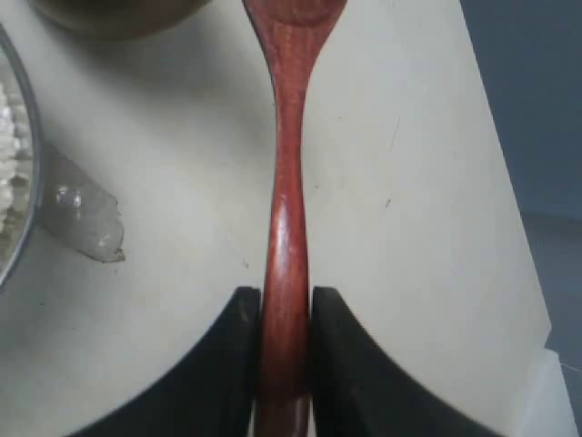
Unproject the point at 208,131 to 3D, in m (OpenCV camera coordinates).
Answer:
(-0.044, -0.037, 0.243)

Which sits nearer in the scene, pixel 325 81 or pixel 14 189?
pixel 14 189

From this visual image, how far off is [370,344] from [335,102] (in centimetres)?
23.8

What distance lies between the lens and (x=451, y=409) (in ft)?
0.221

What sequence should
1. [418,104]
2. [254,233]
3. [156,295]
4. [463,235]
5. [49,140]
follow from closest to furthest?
1. [49,140]
2. [156,295]
3. [254,233]
4. [418,104]
5. [463,235]

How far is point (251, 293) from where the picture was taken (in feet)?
0.360

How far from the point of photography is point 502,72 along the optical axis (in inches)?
21.17

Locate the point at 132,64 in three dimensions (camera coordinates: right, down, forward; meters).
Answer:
(-0.074, -0.064, 0.212)

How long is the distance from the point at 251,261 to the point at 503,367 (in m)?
0.432

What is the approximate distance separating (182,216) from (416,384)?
0.182 m

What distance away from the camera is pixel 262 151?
26.9 cm

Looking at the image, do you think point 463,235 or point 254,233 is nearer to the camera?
point 254,233

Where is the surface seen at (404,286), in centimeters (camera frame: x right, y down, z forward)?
(9.8, 7.5, 38.7)

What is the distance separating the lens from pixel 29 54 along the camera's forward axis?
18.4cm

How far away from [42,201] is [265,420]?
146 millimetres

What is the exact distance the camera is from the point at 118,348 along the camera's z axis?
0.222 metres

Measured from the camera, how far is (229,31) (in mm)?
245

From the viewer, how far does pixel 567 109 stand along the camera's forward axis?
632 millimetres

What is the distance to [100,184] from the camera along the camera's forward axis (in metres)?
0.208

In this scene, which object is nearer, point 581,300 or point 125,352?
point 125,352

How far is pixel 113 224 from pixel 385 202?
21.4 cm

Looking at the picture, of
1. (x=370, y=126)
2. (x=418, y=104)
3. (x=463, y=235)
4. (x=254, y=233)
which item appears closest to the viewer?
(x=254, y=233)

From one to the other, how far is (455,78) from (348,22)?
146mm
